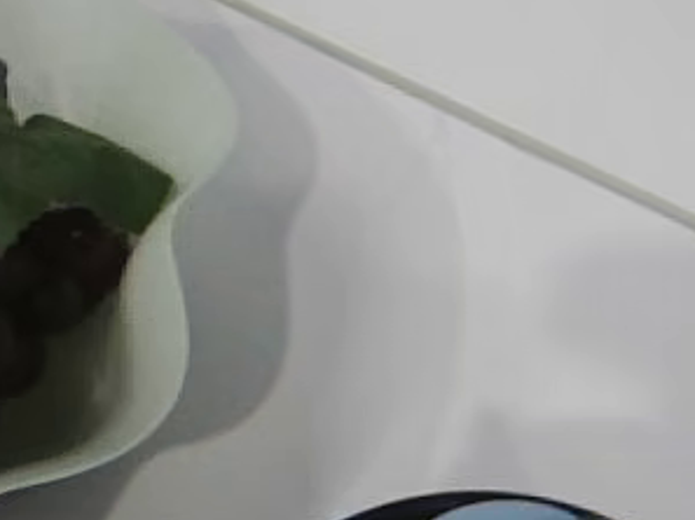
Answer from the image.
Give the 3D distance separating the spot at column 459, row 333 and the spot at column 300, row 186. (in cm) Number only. 6.7
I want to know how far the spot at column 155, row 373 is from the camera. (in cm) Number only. 24.8
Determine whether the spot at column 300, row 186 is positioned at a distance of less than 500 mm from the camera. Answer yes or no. yes
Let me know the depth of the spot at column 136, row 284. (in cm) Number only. 25.9
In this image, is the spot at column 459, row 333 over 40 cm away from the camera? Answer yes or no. no
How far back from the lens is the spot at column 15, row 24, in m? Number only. 0.320
